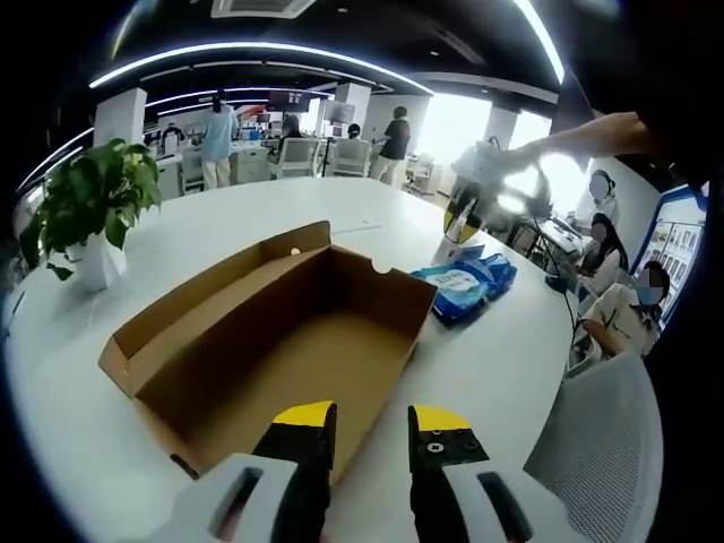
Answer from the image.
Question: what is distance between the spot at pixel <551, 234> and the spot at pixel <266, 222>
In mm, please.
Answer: It comes to 1080 millimeters.

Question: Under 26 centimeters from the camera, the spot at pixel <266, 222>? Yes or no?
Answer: No

